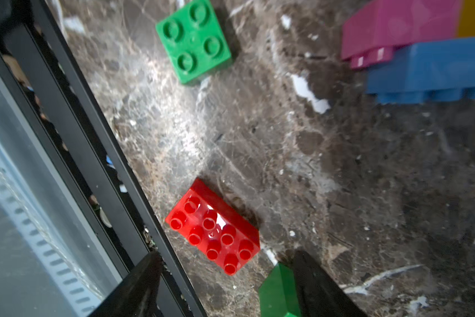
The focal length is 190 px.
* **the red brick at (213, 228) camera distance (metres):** 0.124
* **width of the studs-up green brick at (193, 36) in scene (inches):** 1.3
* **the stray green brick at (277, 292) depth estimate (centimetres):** 13.4
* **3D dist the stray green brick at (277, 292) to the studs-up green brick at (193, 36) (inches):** 6.4
